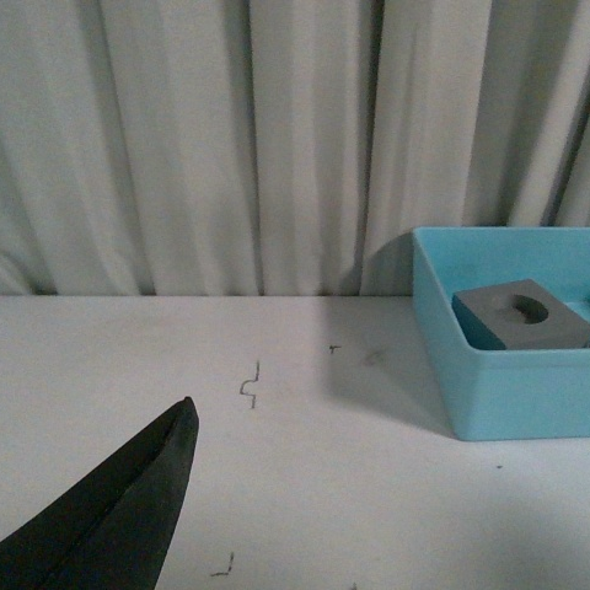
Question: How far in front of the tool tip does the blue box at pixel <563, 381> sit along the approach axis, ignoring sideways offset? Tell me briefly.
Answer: About 0.22 meters.

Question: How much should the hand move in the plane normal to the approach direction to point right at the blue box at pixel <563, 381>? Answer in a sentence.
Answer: Go 0.16 meters right and 0.17 meters down.

